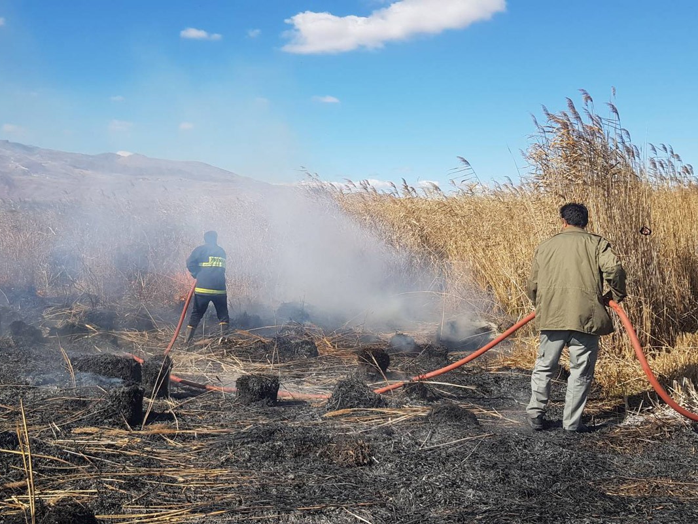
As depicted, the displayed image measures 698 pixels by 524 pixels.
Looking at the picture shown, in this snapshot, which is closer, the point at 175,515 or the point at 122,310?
the point at 175,515

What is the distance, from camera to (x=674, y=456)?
13.3 ft

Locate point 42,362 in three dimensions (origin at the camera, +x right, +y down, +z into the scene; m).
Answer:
(-3.52, 1.15, 6.69)

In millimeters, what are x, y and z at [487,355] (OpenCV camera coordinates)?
(1754, 1179, 7356)

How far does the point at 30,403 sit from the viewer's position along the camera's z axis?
5.23 m

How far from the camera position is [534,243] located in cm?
786

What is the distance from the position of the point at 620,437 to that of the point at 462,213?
7.45 metres

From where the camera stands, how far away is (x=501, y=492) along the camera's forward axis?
351 centimetres

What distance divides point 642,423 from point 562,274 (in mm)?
1384

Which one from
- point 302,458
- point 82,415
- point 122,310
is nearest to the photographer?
point 302,458

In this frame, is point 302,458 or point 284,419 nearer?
point 302,458

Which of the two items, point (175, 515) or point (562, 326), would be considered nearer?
point (175, 515)

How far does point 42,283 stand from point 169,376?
723 cm

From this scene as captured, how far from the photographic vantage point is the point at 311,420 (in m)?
4.99

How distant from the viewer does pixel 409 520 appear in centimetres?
318

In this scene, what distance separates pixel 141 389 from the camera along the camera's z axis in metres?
4.99

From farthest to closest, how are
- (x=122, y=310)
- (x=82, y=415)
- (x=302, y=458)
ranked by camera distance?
(x=122, y=310) > (x=82, y=415) > (x=302, y=458)

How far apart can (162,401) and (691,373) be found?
4.97 m

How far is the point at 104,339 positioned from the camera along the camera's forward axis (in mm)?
8123

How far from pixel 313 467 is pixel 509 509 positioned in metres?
1.30

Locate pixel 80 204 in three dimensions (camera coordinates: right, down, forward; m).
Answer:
(-6.91, -1.49, 15.03)

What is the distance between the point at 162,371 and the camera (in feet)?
18.1

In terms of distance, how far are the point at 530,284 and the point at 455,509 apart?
7.44 feet
